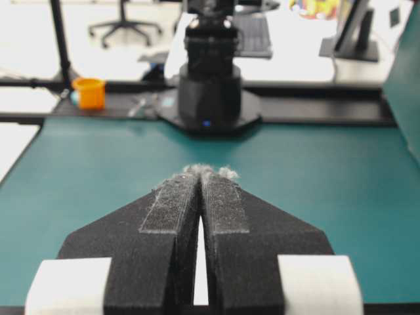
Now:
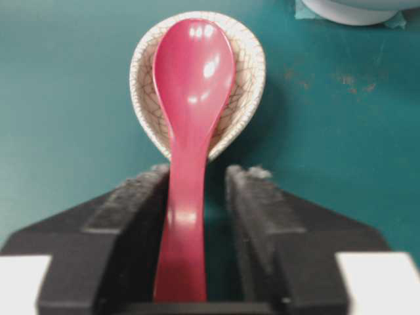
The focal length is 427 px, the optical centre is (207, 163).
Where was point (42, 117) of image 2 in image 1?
out of view
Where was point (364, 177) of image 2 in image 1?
out of view
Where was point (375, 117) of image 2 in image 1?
out of view
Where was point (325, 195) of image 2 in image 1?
out of view
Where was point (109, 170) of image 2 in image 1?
out of view
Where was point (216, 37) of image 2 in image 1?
out of view
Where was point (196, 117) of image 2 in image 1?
out of view
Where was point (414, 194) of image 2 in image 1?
out of view
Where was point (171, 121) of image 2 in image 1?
out of view
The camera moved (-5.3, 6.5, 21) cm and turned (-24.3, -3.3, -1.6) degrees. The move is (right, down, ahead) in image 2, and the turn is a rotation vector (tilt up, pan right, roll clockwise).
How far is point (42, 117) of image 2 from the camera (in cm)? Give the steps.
Same point in image 1: out of view, so can't triangulate
Depth ≈ 21.2 cm
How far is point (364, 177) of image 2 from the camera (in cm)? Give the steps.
Same point in image 1: out of view, so can't triangulate
Depth ≈ 19.7 cm
